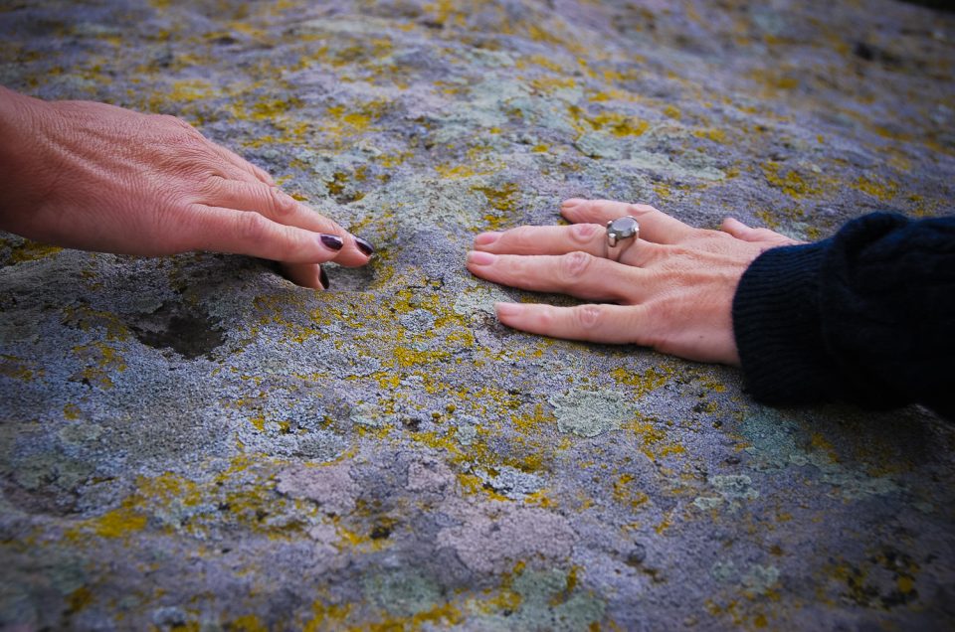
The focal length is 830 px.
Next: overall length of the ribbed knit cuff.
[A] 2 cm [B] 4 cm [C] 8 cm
C
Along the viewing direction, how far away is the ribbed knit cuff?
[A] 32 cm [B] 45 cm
B
